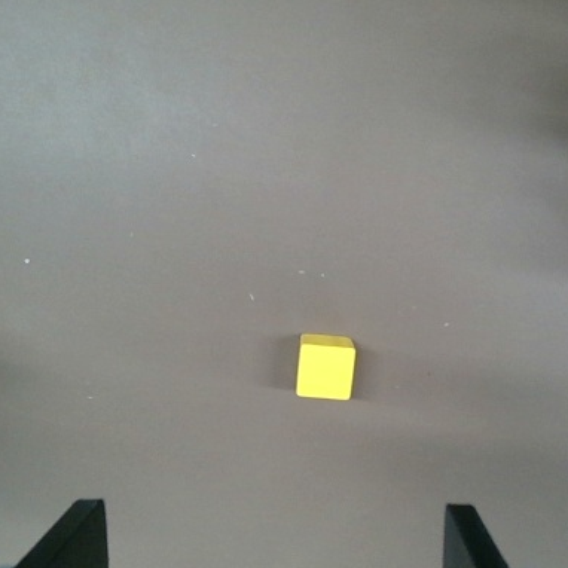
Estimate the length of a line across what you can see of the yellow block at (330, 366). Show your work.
Real span ≈ 4.8 cm
Edge pixels: (300, 364), (353, 369)
Apparent span = √((353 − 300)² + (369 − 364)²) = 53 px
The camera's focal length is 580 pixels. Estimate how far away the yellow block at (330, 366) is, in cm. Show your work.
Depth = focal length × real span ÷ apparent span = 580 × 4.8 ÷ 53 = 52.5 cm
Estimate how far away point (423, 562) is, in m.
0.610
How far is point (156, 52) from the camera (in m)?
0.524
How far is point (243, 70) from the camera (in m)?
0.527
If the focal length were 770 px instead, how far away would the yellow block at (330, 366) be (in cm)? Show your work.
Depth = focal length × real span ÷ apparent span = 770 × 4.8 ÷ 53 = 69.7 cm
